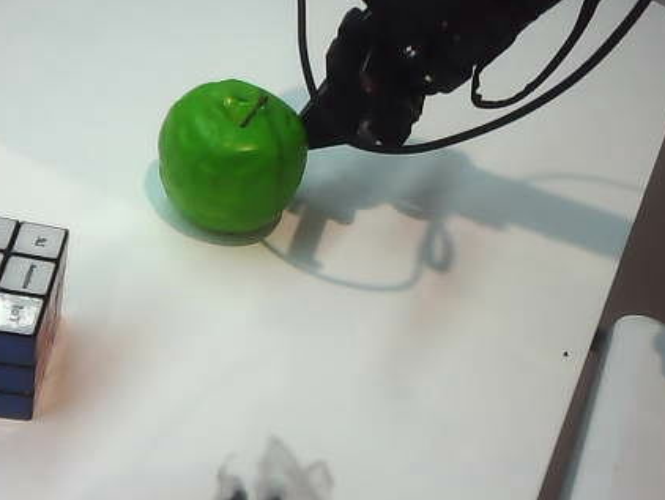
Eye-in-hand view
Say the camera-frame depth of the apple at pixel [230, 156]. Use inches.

14.0 inches

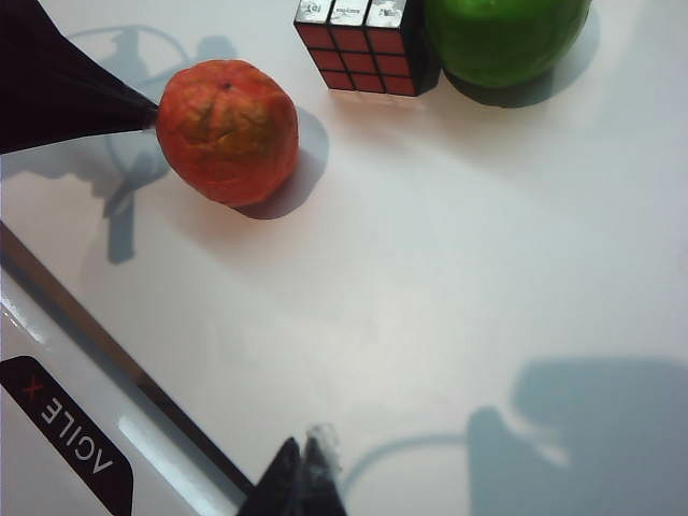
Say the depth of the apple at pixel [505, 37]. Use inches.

8.4 inches

